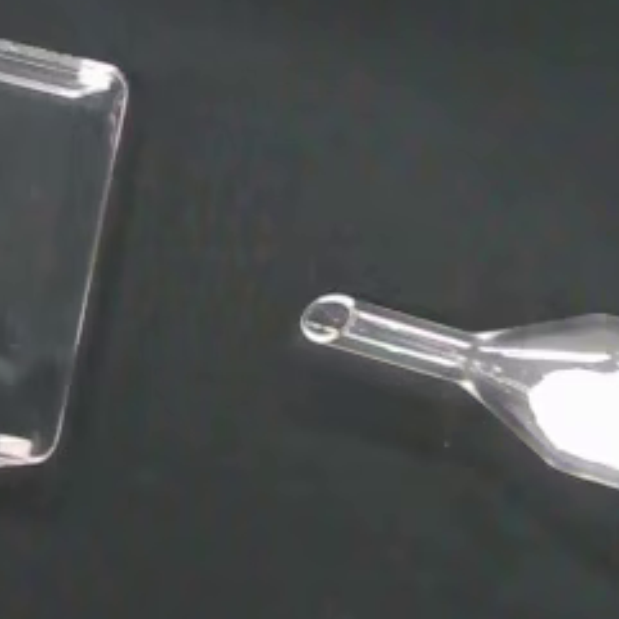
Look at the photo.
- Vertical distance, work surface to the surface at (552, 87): 0 mm
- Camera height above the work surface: 314 mm
